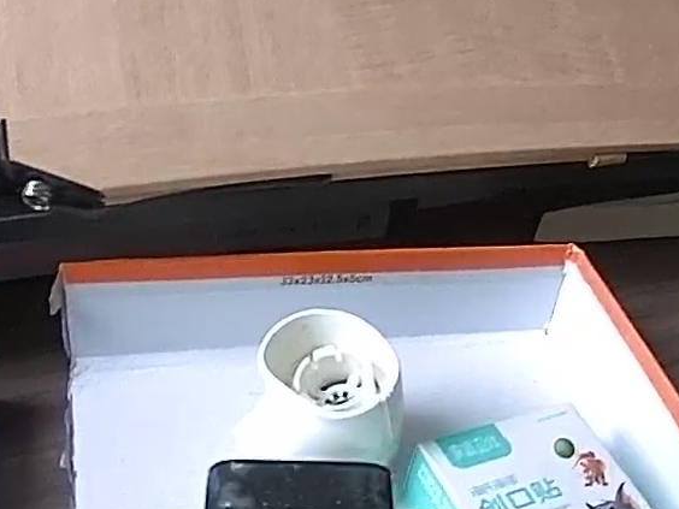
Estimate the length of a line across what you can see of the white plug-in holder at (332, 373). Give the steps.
Real size ≈ 4.8 cm
Opposite edges: (262, 381), (401, 391)
Apparent size = √((401 - 262)² + (391 - 381)²) = 139 px
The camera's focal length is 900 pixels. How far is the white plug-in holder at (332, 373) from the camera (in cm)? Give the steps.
Distance = focal length · real size / apparent size = 900 · 4.8 / 139 = 31.1 cm
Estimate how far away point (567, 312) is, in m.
0.41
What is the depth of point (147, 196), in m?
0.34
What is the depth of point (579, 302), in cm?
39.4
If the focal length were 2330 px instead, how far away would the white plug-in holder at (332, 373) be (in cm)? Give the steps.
Distance = focal length · real size / apparent size = 2330 · 4.8 / 139 = 80.5 cm
